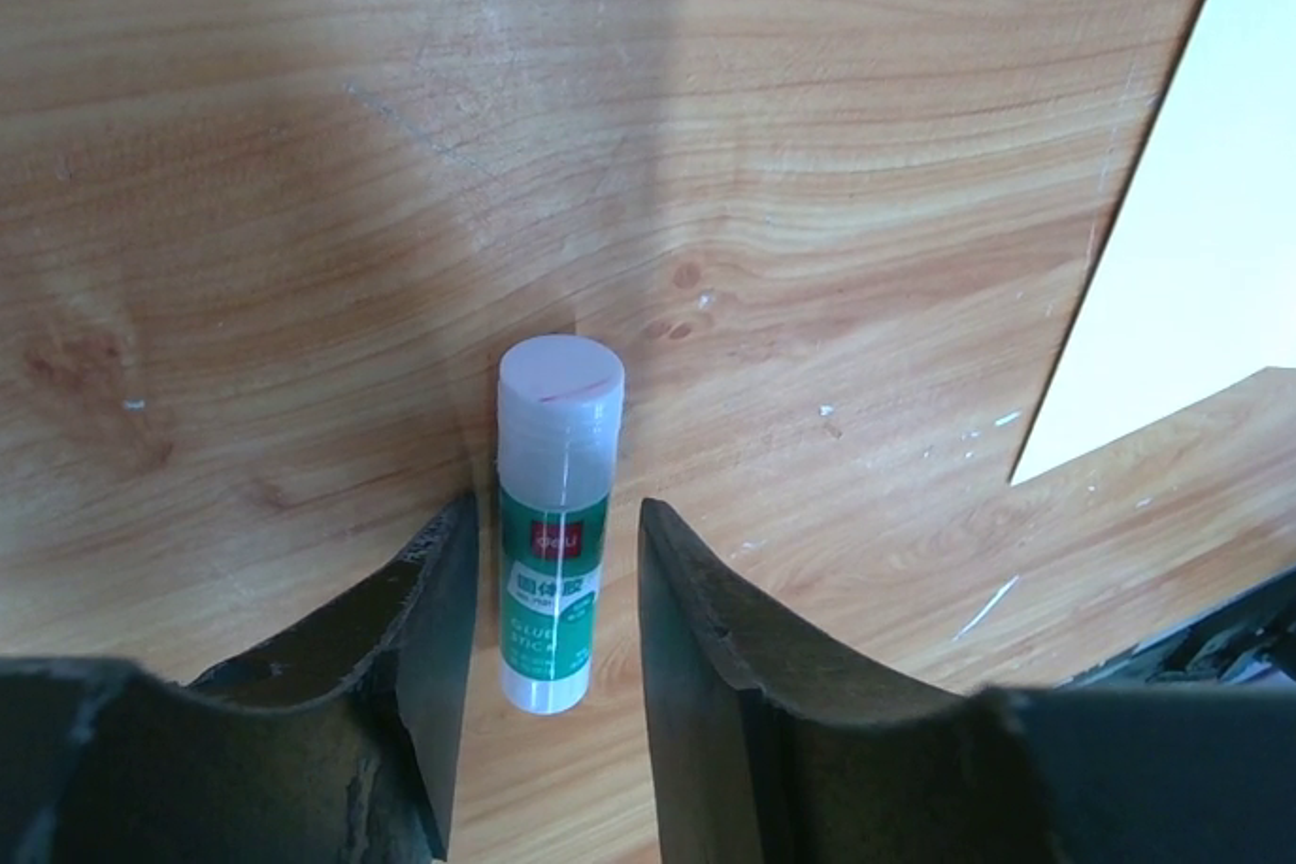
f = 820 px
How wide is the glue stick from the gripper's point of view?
0.7 inches
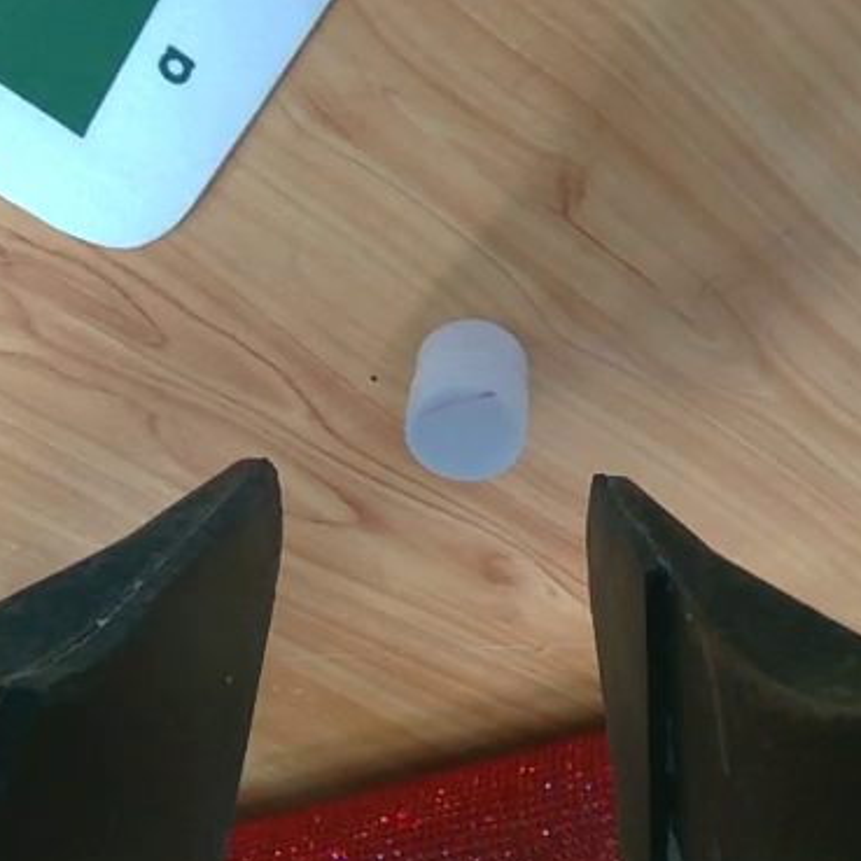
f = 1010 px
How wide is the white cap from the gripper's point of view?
0.7 inches
